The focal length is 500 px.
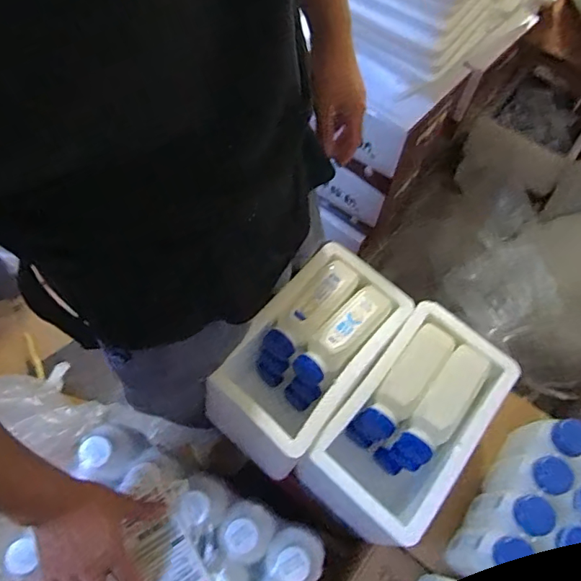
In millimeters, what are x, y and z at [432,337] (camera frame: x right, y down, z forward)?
(178, 59, 623)

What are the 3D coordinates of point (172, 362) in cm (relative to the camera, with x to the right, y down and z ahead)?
(-11.3, 6.9, 47.6)

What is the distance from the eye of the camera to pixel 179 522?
577 millimetres

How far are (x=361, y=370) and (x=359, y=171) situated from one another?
465mm

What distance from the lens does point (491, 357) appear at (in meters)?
0.612

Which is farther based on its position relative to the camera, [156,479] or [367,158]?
[367,158]

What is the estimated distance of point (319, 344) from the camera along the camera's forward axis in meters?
0.595

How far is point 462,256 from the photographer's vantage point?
1.169 metres

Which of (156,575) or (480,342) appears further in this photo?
(480,342)

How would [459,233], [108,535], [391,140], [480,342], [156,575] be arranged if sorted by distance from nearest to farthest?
[108,535] < [156,575] < [480,342] < [391,140] < [459,233]

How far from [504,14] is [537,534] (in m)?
0.758

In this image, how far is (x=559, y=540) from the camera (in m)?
0.515

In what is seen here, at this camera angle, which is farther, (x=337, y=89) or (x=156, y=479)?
(x=156, y=479)

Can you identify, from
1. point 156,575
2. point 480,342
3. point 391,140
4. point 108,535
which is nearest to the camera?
point 108,535

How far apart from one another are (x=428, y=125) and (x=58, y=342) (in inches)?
40.36

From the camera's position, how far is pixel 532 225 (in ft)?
3.799

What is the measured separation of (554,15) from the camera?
39.61 inches

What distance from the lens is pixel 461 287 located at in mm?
1146

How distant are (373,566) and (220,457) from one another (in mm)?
473

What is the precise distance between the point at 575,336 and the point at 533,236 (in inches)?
10.03

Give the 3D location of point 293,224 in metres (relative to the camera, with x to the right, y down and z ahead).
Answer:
(0.003, -0.067, 0.503)

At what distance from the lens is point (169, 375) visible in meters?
0.492

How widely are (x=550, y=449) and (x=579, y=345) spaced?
0.692m
